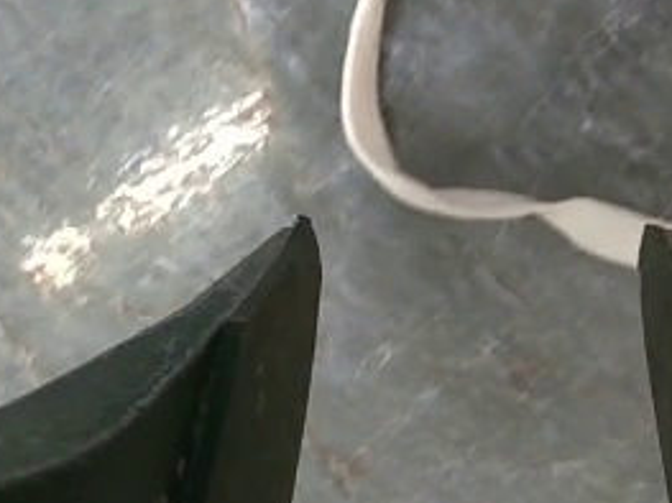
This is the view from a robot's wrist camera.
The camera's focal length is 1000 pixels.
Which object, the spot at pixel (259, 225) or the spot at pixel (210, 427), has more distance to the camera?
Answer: Looks like the spot at pixel (259, 225).
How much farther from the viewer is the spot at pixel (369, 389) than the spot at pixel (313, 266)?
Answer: Close to 0.046 metres.
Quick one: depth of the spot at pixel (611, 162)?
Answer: The depth is 0.173 metres.
